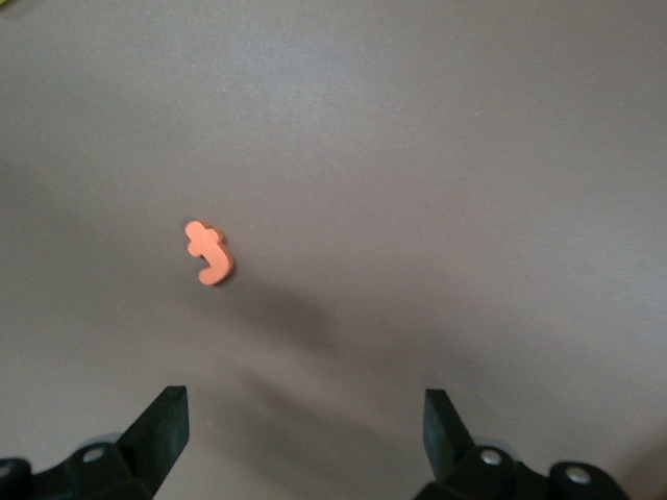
In three-dimensional space, how far apart are the point at 45,441 and the point at 295,32 (millimetres)? Just the number. Answer: 250
Measure how far the point at 488,154 and the point at 630,427 are from each other. In millimetres, please. Just the number. Answer: 161
Would you say the point at 177,294 lies more than 400 mm from where the camera is? Yes or no? Answer: no
What is the distance between the point at 177,294 and the point at 611,185, measured point to point (millimetres)? Just the number. Answer: 221
